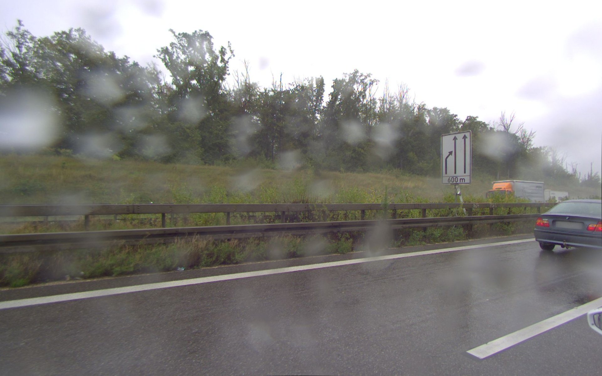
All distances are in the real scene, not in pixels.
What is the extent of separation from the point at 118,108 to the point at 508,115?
150ft

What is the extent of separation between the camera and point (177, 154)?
44167mm

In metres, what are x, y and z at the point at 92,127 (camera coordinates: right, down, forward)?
(-28.76, -8.21, 42.00)

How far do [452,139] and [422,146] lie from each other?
116cm

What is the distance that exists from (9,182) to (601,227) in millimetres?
34584

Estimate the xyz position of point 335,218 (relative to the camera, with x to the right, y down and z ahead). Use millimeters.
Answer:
(841, 730, 8203)

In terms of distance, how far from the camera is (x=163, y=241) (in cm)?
623

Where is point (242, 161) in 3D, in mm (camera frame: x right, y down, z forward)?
(-9824, -4438, 49869)

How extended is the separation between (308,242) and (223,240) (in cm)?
209

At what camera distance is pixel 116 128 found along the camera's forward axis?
4202 cm

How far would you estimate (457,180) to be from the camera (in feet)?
40.5

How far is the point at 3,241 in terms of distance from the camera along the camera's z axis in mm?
4903

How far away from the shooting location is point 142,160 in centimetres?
3500

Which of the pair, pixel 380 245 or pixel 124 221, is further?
pixel 380 245

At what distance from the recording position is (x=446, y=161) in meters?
12.6

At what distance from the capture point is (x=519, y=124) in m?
11.2

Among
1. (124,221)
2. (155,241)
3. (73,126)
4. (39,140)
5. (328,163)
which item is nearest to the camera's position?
(155,241)

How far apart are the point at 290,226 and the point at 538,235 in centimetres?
618

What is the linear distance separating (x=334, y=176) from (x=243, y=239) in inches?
1511

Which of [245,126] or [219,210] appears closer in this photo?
[219,210]

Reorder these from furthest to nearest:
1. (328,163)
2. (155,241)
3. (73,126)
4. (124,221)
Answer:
(328,163) → (73,126) → (124,221) → (155,241)

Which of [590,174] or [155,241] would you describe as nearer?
[155,241]

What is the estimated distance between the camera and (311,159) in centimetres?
5699
